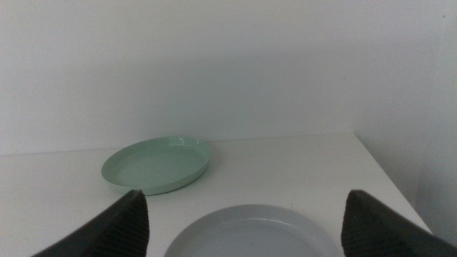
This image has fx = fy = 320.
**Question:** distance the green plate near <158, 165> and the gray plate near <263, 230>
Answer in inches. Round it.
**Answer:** 10 in

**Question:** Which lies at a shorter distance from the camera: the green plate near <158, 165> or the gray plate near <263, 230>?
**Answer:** the gray plate

